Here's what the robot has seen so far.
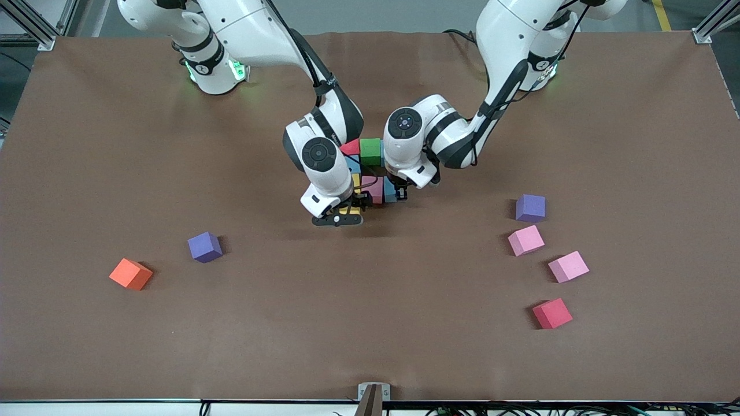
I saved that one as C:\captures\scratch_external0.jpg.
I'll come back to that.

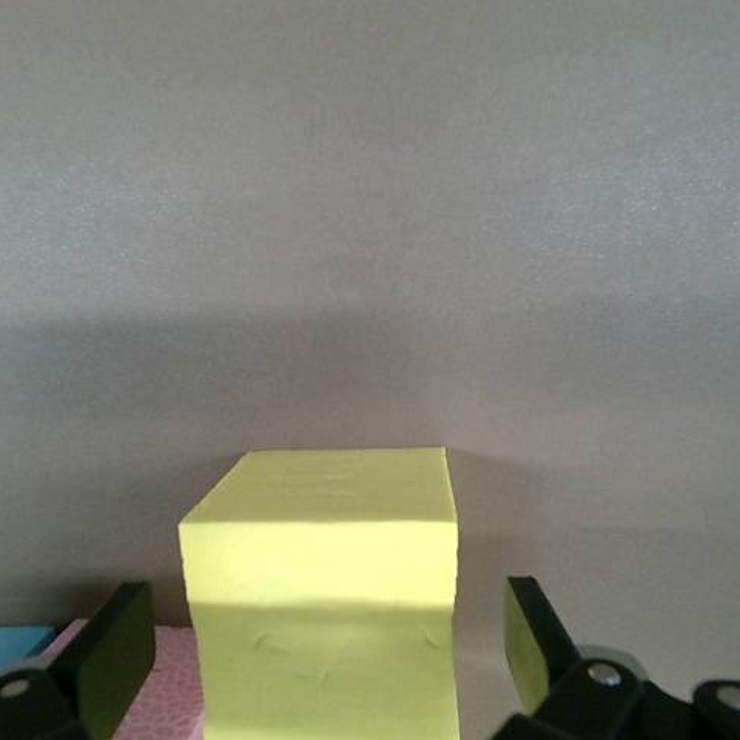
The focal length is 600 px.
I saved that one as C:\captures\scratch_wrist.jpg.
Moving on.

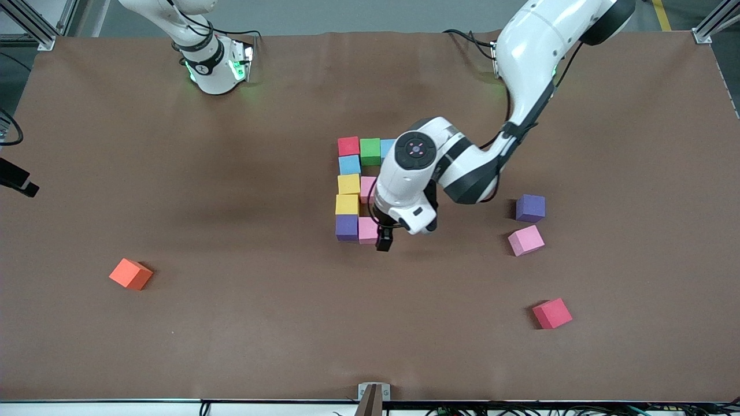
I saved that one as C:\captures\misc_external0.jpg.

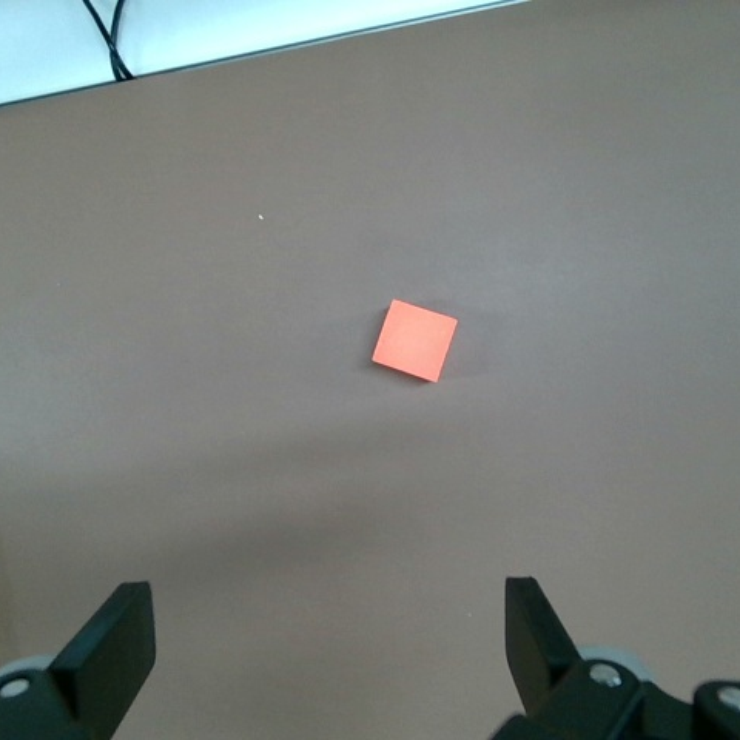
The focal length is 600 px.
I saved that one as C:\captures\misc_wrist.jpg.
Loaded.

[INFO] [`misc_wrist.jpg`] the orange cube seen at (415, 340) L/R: Right
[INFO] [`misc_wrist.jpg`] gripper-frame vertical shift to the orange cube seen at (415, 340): 4.5 centimetres up
